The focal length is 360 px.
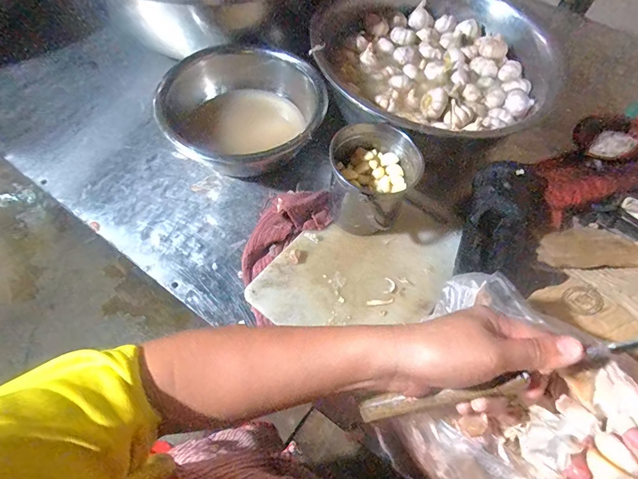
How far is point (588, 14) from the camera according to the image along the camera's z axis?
1.02m

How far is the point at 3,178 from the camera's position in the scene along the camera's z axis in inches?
68.01

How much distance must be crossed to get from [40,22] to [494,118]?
84.0 cm

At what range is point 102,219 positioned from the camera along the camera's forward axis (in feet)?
2.03

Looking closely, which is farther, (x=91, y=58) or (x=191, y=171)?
(x=91, y=58)

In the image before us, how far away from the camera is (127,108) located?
751mm

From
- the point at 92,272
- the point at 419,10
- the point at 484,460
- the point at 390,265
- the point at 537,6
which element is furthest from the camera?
the point at 92,272

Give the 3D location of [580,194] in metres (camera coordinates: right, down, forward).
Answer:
(0.445, -0.076, 0.613)

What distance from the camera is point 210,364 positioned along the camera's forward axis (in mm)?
274

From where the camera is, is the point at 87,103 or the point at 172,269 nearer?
the point at 172,269

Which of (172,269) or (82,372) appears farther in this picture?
(172,269)

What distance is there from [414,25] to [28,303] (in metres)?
1.66

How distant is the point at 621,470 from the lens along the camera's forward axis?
22.1 cm

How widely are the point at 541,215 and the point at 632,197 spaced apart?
0.531 ft

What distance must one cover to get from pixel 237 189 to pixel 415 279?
35.3cm

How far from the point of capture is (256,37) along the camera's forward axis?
65.8 cm

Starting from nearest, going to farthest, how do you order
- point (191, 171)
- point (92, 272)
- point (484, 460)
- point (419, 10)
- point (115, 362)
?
point (115, 362) → point (484, 460) → point (191, 171) → point (419, 10) → point (92, 272)

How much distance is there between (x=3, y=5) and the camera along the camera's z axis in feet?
1.74

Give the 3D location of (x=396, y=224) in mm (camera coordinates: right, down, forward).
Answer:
(130, -26, 605)

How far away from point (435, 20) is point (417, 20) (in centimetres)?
3.9

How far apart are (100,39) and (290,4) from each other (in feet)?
1.47

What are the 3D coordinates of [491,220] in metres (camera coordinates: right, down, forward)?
(0.277, -0.030, 0.578)

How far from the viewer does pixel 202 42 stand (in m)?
0.73
